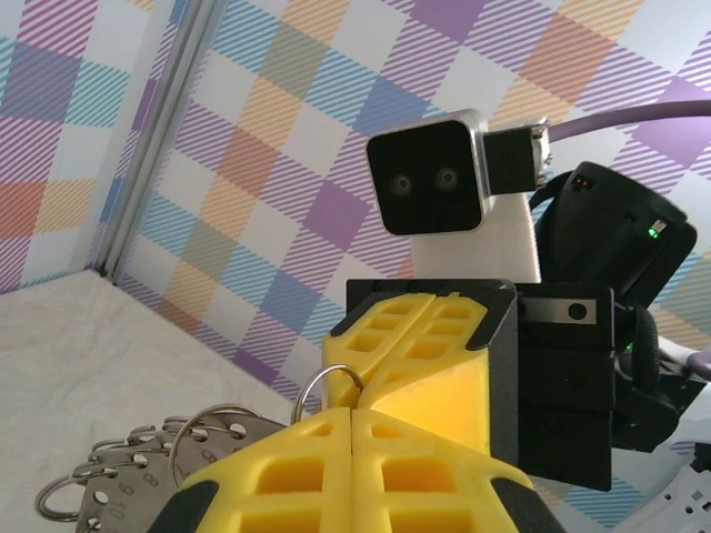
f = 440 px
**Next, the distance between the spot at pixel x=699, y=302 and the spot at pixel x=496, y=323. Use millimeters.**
~682 mm

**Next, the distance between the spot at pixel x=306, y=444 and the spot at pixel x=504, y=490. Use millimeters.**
~32 mm

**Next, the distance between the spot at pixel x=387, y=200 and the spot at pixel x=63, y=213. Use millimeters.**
~680 mm

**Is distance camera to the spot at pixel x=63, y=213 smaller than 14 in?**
No.

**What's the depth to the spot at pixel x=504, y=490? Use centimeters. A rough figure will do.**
Approximately 6 cm.

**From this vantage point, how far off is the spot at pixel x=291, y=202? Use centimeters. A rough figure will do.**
Somewhere near 73 cm.

